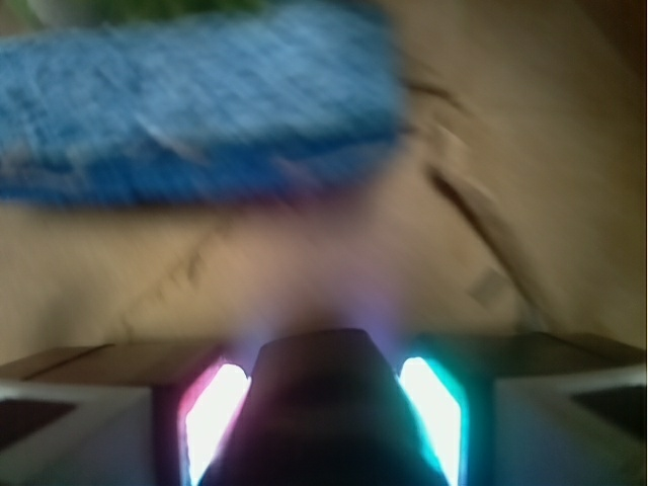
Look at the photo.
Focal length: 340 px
What is the direct line distance between pixel (x=620, y=36) and pixel (x=105, y=288), in inches?
Answer:
5.0 inches
Tell me the distance between the camera and pixel (x=535, y=206). Give it in inches.
Answer:
2.7 inches
How far back from the lens is pixel (x=108, y=231), in inches?
Answer:
2.6 inches
camera to pixel (x=610, y=290) distance pls
Give it in inches.
Answer:
2.7 inches
How much distance separates the camera from pixel (x=620, y=36), in inches?
Answer:
2.6 inches
